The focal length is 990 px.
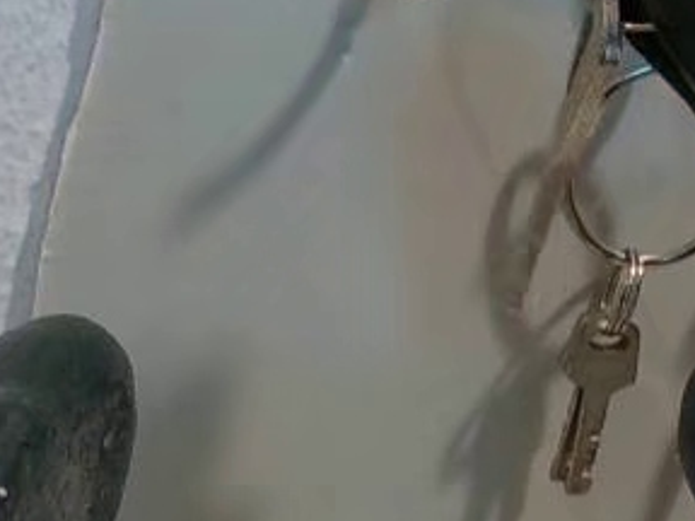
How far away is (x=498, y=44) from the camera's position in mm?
185

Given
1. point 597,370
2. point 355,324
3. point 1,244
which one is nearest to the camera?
point 1,244

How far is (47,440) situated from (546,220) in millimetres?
145

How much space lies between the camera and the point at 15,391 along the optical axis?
77 mm

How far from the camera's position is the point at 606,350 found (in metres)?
0.214

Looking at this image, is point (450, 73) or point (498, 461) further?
point (498, 461)

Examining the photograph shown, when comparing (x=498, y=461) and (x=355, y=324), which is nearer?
(x=355, y=324)

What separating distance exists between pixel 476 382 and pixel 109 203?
86mm

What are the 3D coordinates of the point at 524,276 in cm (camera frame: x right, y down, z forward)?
(3.7, 0.4, 20.3)

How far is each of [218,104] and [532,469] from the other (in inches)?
4.34

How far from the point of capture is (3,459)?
67 millimetres

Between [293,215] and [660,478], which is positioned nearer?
[293,215]

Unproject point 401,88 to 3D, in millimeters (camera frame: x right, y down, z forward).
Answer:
(10, -31, 181)

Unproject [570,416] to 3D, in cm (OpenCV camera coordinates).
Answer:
(5.0, 3.5, 21.8)

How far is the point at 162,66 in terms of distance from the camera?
0.166 m

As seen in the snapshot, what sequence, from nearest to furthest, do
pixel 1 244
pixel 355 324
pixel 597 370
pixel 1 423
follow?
pixel 1 423
pixel 1 244
pixel 355 324
pixel 597 370

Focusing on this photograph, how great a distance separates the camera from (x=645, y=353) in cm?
22.2

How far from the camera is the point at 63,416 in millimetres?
77

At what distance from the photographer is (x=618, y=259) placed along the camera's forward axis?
21.0 centimetres

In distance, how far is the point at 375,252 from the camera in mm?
189

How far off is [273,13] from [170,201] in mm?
37

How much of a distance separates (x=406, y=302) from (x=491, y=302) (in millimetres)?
19

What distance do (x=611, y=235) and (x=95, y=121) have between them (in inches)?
4.28
